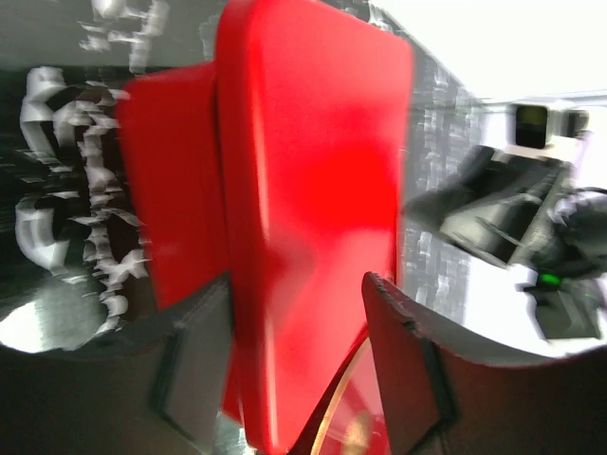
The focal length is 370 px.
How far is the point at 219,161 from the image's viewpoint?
129 mm

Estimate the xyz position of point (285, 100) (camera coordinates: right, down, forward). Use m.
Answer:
(-0.007, -0.044, 0.124)

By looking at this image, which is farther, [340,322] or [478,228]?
[478,228]

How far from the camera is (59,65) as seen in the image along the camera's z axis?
0.143 metres

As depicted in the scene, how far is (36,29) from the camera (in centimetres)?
13.6

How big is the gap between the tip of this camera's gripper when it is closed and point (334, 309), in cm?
6.2

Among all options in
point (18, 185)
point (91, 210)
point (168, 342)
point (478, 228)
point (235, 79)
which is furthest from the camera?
point (478, 228)

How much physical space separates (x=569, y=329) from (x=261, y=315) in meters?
0.385

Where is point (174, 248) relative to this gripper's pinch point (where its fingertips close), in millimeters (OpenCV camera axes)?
(-57, -11, 19)

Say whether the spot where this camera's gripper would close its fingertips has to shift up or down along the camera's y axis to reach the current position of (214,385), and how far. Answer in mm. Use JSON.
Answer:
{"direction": "down", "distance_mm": 28}

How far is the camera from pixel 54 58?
5.57 inches

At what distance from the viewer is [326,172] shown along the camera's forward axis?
6.46 inches

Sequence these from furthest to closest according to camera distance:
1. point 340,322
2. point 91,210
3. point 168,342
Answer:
point 340,322 > point 91,210 > point 168,342

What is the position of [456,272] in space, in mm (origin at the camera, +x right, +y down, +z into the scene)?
(324, 89, 788)

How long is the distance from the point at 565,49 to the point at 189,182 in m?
0.638

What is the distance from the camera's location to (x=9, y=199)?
0.444 ft

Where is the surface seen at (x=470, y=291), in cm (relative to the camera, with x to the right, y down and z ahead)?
(42.0, 15.3, 93.1)

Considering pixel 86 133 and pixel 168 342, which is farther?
pixel 86 133

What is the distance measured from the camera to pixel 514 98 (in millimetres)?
827

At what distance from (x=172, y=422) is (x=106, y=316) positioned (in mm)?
113

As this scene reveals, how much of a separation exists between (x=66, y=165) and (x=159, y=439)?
12.3cm

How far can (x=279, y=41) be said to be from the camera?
11.6 cm

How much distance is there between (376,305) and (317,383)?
9.6 cm

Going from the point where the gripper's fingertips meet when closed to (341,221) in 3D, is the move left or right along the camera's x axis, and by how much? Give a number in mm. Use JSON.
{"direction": "right", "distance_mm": 21}

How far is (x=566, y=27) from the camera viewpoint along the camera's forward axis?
0.467 m

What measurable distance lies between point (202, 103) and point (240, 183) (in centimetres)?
3.2

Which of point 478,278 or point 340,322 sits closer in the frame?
point 340,322
